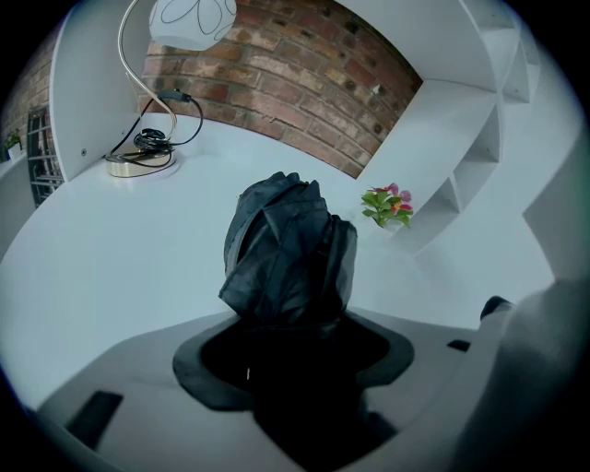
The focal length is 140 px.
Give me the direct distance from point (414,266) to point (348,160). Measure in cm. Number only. 47.4
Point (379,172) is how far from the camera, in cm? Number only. 36.1
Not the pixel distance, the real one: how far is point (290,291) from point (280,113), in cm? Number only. 47.3
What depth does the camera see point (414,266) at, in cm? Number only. 42.4
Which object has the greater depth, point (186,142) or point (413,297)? point (413,297)
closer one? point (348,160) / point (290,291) point (290,291)
